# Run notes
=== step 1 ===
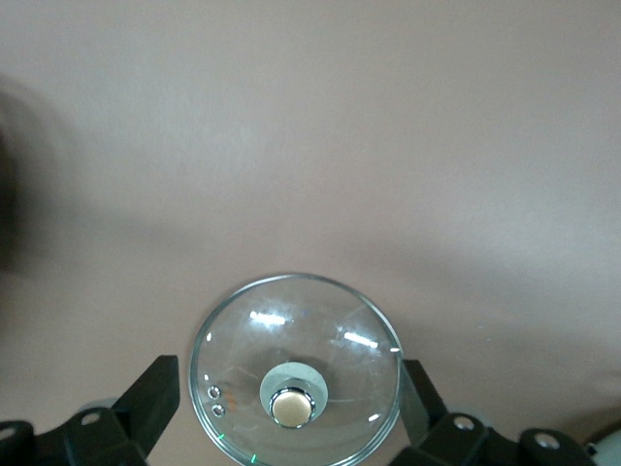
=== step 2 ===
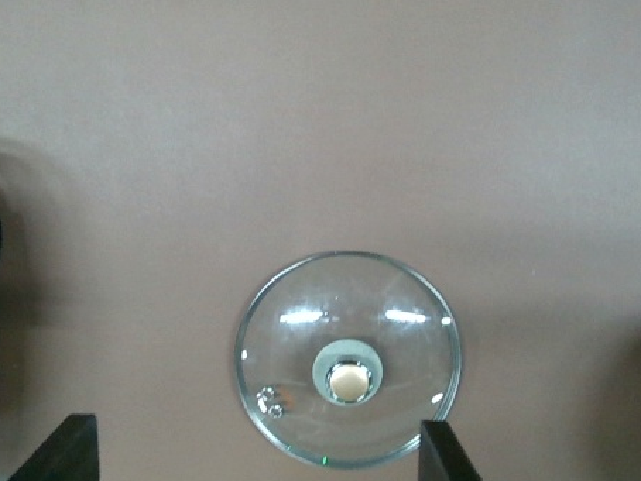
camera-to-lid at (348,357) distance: 545 mm
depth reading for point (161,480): 599 mm
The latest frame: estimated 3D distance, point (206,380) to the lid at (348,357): 161 mm
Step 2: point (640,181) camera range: 578 mm
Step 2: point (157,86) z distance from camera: 557 mm
